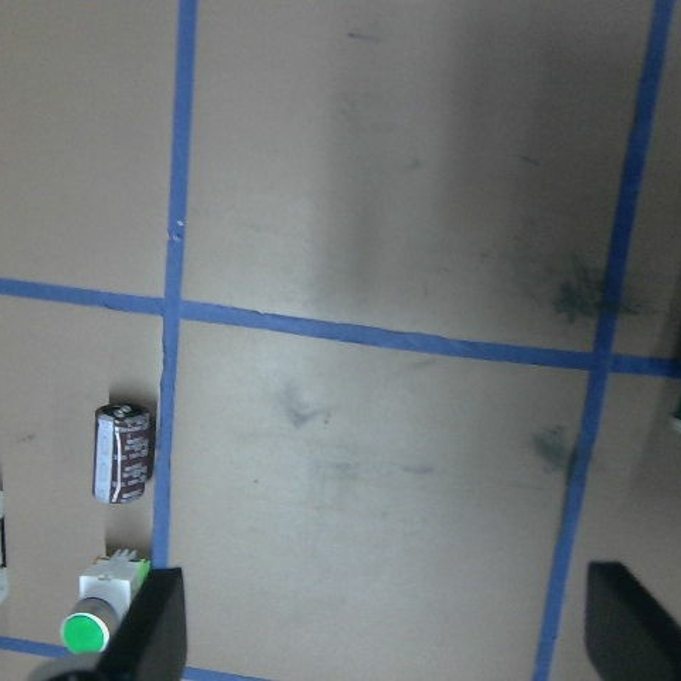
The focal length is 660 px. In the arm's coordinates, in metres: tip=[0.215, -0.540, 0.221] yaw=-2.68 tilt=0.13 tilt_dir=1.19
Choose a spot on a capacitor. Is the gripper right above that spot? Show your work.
Capacitor: pixel (121, 424)
Going straight down, the gripper lands at: (387, 370)
Gap right in the image ≈ -0.149 m
Gap up in the image ≈ -0.028 m
Image right, in the arm's axes = (cos(yaw), sin(yaw)) = (cos(-2.68), sin(-2.68)) = (-0.895, -0.445)
Image up, in the arm's axes = (-sin(yaw), cos(yaw)) = (0.445, -0.895)
Move = gap right · image right + gap up · image up = -0.149 · (-0.895, -0.445) + (-0.028) · (0.445, -0.895) = (0.121, 0.091) m
Target = tip + move = (0.215, -0.540) + (0.121, 0.091) = (0.336, -0.449) m
Length of the move = √(0.121² + 0.091²) = 0.151 m
Lined up (within 0.02 m)? 0.151 ≥ 0.02, so no
